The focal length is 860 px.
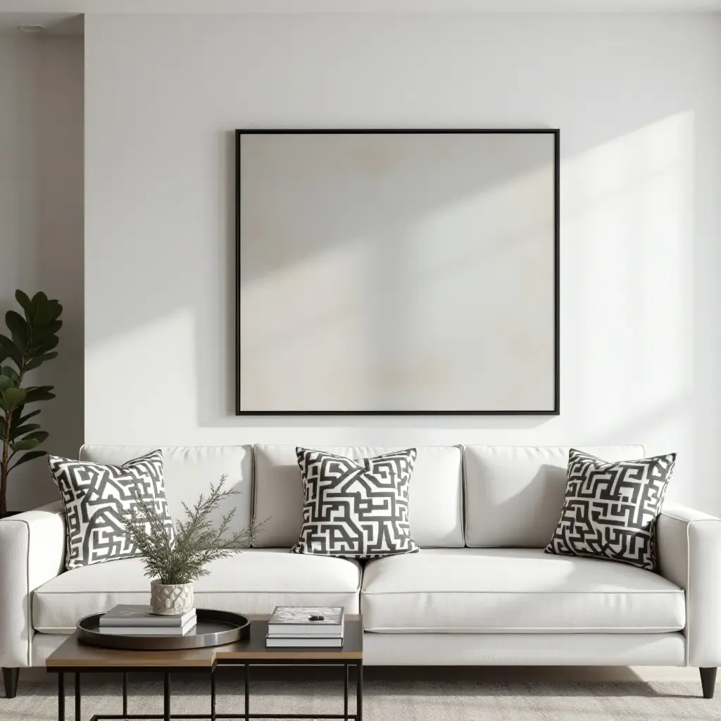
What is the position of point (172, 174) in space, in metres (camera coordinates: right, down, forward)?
(-0.86, -0.85, 3.96)

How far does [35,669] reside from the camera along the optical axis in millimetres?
3314

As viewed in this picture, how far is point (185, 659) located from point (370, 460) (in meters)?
1.46

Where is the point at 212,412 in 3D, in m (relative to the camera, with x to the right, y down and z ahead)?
(-0.68, 0.24, 3.95)

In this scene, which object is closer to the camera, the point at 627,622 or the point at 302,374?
the point at 627,622

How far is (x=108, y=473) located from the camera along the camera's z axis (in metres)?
3.27

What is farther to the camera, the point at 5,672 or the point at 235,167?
the point at 235,167

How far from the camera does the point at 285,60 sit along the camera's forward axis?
396 centimetres

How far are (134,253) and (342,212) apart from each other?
970 millimetres

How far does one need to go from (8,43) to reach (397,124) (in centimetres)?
197

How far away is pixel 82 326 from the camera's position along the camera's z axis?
4273mm

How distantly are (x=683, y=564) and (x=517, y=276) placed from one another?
58.9 inches

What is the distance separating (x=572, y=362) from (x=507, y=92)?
4.16 ft

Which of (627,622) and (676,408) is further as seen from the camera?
(676,408)

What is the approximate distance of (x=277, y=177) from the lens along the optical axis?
155 inches

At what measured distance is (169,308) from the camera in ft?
13.0

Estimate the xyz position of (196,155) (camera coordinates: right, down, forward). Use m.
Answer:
(-0.75, -0.94, 3.96)

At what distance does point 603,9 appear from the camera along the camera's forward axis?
393cm

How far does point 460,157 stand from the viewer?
3.93m

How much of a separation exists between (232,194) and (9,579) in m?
1.93

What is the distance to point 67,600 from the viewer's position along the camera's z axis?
292cm
